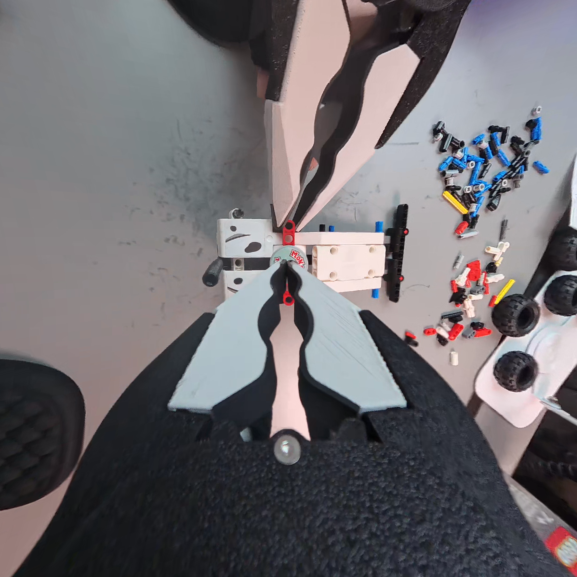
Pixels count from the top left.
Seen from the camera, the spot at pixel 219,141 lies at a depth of 207 mm.
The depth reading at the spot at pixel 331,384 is 69 mm.
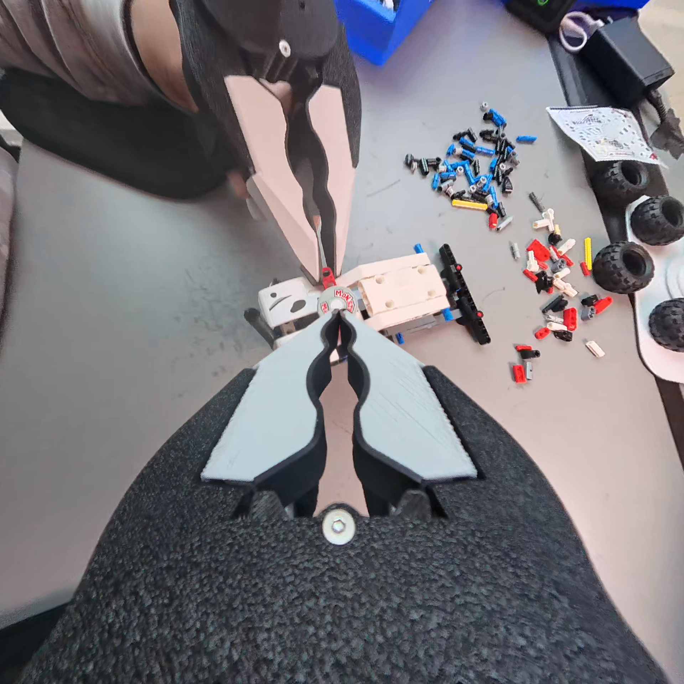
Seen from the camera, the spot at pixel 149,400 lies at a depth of 216 mm.
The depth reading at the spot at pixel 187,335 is 231 mm.
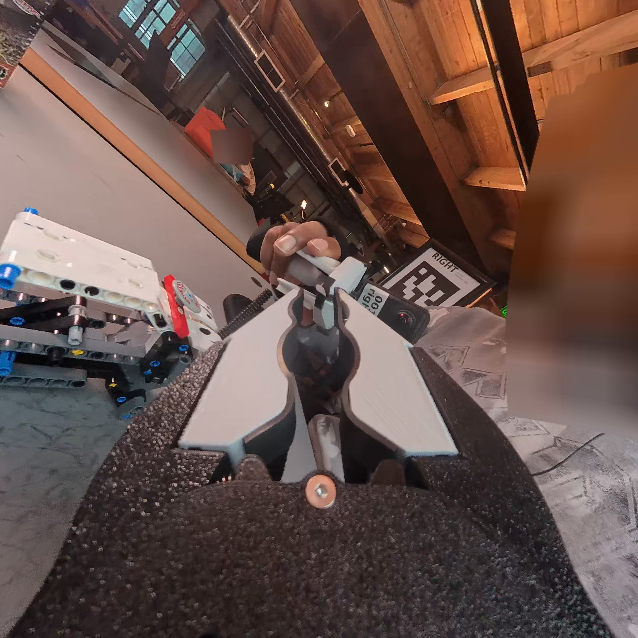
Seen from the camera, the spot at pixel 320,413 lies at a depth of 387 mm.
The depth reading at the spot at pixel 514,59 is 2237 mm.
